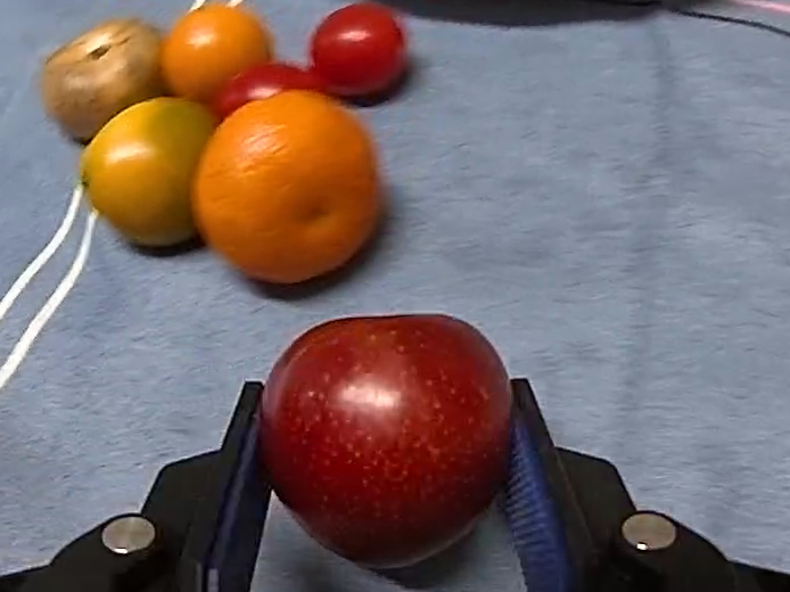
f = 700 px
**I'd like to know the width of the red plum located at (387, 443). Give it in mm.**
38 mm.

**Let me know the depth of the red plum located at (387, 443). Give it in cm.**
9 cm.

